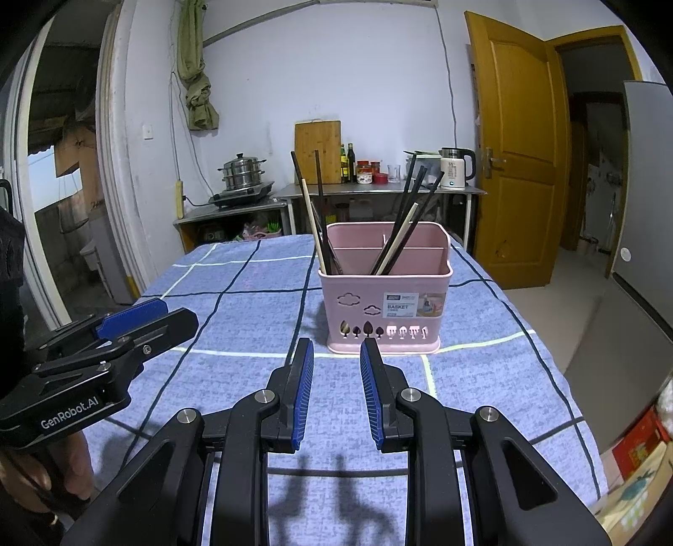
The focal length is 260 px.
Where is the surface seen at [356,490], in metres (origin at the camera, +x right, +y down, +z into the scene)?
(0.019, 0.172, 0.163)

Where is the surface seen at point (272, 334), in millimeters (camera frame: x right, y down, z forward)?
(-89, 74, 360)

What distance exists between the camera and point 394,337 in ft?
0.991

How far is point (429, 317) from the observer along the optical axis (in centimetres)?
28.0

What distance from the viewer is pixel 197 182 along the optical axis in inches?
60.26

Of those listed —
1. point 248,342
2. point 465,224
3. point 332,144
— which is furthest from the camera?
point 332,144

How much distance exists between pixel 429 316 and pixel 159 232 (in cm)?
148.3

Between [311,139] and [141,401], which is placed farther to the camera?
[311,139]

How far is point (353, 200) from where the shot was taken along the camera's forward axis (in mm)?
1621

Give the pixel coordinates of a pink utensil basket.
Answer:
[385,306]

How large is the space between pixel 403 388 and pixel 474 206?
1.628 meters

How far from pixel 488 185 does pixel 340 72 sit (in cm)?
120.1

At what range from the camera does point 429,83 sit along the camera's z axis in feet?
4.206

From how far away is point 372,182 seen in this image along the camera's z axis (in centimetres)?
154.6

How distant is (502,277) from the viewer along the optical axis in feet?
5.115

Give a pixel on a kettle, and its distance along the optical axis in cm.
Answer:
[456, 168], 116.5 cm

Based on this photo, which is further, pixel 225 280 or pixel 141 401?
pixel 225 280

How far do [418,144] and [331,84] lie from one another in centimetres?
72.0

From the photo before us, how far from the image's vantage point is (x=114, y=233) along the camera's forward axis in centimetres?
105.9
